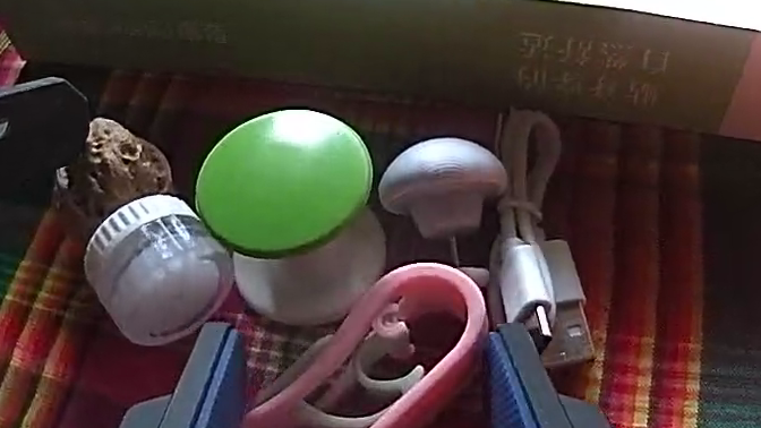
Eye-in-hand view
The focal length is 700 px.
Imagine looking back at the camera from the far side of the scene. Would the pink clip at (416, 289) be on your left or right compared to the green disc?
[A] left [B] right

A

With the camera looking straight north, which compass direction, west or east, leads from the green disc toward the pink clip?
[A] east [B] west

A

